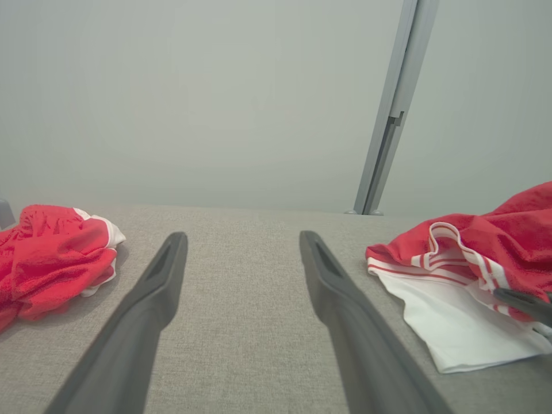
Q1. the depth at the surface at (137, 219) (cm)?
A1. About 38.3 cm.

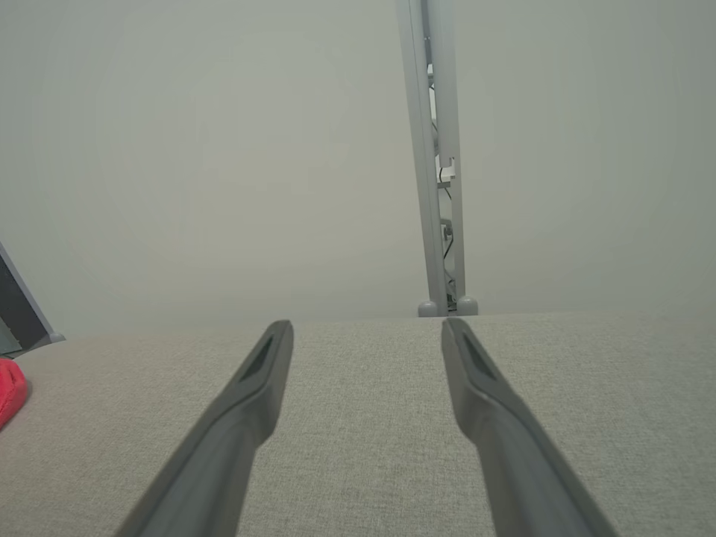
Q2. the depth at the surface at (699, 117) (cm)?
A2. About 51.2 cm.

